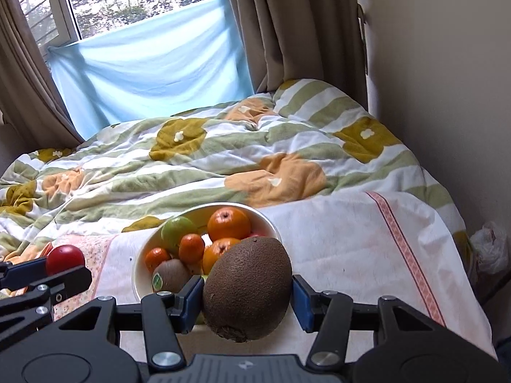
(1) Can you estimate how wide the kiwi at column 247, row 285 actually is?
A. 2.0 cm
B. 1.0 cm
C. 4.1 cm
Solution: C.
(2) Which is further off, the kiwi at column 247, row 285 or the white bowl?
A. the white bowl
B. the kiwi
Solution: A.
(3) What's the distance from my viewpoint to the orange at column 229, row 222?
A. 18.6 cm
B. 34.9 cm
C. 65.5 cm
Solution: B.
